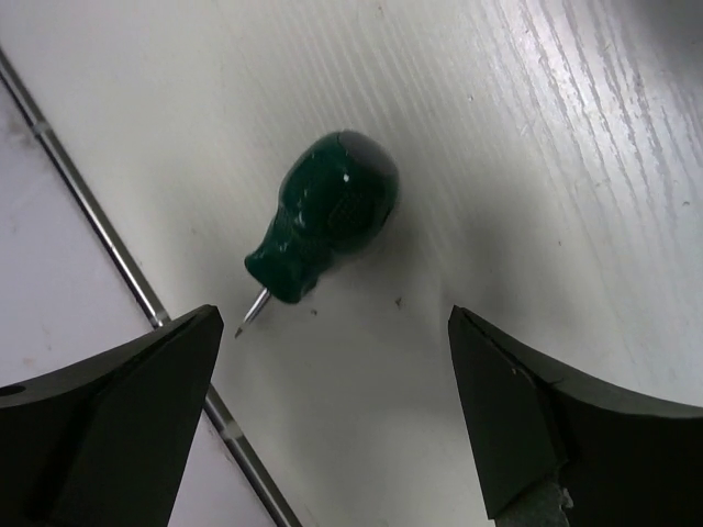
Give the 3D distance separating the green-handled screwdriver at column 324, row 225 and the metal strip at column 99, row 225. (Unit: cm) 11.8 centimetres
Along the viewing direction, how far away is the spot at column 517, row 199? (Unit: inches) 5.5 inches
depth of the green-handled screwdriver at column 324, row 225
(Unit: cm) 12.9 centimetres
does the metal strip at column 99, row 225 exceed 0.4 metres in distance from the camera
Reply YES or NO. NO
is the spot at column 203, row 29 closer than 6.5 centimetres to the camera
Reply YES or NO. NO
